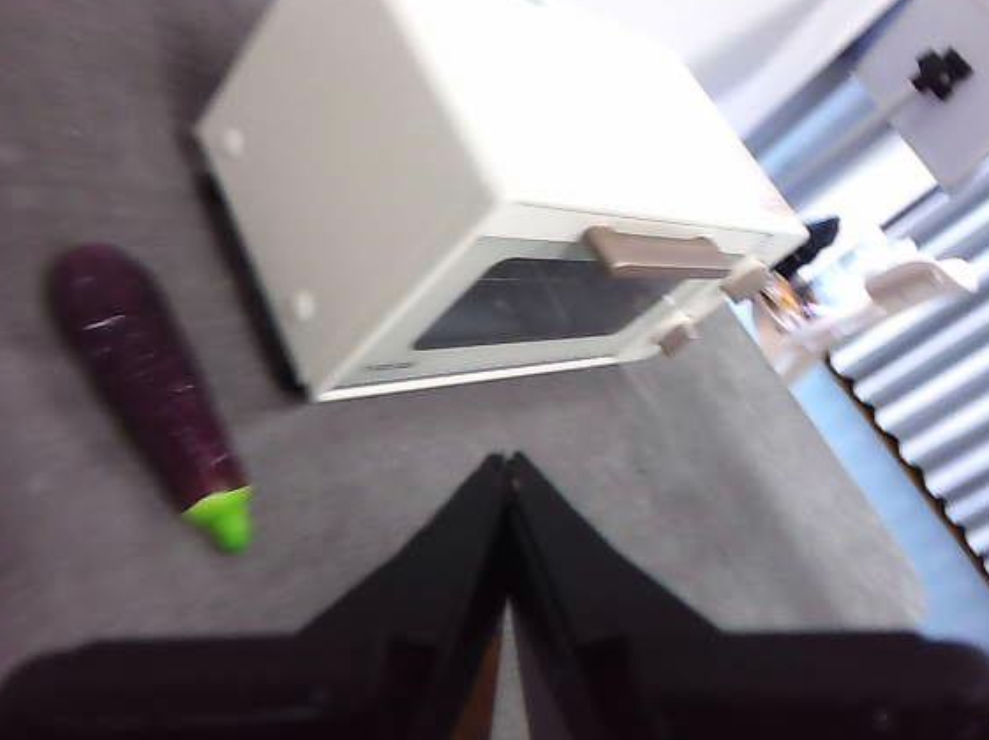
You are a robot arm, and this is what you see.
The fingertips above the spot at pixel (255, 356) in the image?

no

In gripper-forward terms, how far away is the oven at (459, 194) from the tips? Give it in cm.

24.6

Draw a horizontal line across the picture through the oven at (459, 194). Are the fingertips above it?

no

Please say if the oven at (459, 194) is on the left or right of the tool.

left

